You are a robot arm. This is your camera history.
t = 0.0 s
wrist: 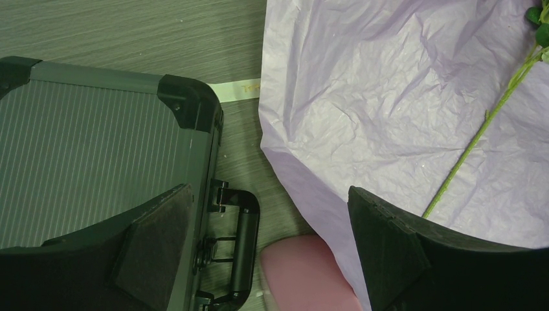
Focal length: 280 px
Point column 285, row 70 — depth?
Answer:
about 30.6 cm
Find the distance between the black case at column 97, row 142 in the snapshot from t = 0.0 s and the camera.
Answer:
about 24.1 cm
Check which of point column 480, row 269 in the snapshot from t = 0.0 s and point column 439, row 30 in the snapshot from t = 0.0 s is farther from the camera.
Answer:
point column 439, row 30 in the snapshot from t = 0.0 s
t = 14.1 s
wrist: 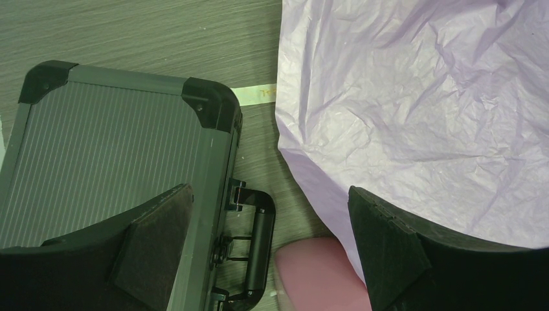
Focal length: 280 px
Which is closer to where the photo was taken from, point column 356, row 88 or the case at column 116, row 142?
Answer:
the case at column 116, row 142
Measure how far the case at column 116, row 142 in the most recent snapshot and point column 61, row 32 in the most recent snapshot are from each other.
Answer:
about 24.3 cm
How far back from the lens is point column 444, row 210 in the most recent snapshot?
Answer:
about 36.1 cm
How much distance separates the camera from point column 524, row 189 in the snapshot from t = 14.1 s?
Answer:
about 36.8 cm
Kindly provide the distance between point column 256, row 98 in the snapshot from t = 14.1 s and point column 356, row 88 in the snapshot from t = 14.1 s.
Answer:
about 13.1 cm
